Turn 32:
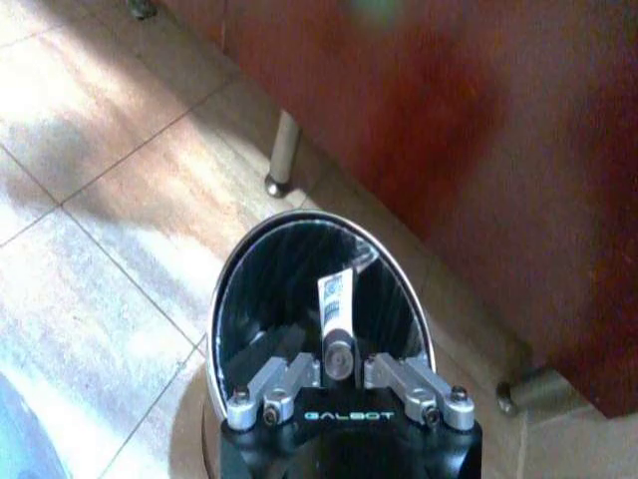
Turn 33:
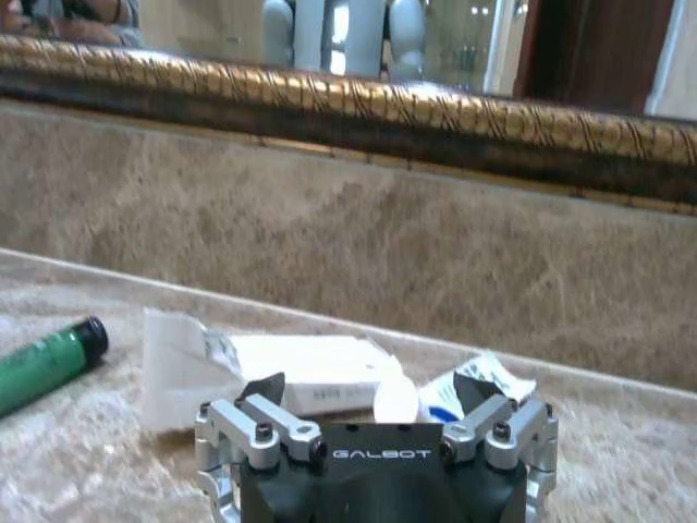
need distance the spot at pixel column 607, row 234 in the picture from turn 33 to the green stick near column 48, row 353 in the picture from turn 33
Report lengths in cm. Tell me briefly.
I get 44.4 cm.
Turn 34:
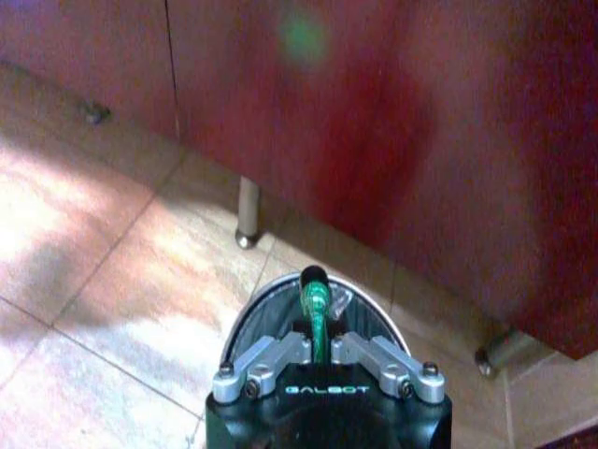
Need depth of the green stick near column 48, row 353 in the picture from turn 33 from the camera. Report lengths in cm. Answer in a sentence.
The green stick near column 48, row 353 in the picture from turn 33 sits about 23.9 cm away.
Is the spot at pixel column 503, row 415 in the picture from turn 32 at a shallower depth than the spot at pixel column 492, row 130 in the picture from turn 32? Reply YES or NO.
NO
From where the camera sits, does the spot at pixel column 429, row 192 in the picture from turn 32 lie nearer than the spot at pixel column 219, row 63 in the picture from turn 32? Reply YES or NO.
YES
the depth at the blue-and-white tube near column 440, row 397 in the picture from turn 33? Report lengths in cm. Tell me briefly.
Roughly 27.5 cm from the viewpoint.
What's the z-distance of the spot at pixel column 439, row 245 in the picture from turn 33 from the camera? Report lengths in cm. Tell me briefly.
It's about 33.6 cm away.
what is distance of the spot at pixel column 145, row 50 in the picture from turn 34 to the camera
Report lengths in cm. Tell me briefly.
Roughly 49.4 cm from the viewpoint.
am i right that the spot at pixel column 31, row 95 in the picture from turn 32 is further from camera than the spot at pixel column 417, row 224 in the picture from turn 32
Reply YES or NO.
YES
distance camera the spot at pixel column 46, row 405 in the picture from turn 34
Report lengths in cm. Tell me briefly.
Depth: 56.5 cm.
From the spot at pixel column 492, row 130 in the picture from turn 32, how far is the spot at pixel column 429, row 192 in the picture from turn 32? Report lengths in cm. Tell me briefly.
About 11.1 cm apart.
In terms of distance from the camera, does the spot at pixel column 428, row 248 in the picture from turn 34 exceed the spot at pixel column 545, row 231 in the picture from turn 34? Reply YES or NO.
YES
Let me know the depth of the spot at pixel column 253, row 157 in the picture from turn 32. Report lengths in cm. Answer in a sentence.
The spot at pixel column 253, row 157 in the picture from turn 32 sits about 81.3 cm away.
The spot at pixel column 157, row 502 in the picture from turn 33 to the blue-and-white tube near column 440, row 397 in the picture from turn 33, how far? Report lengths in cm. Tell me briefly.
19.5 cm or so.
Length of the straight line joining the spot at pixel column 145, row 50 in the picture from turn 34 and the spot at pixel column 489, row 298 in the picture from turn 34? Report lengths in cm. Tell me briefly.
I'd say 66.2 cm.
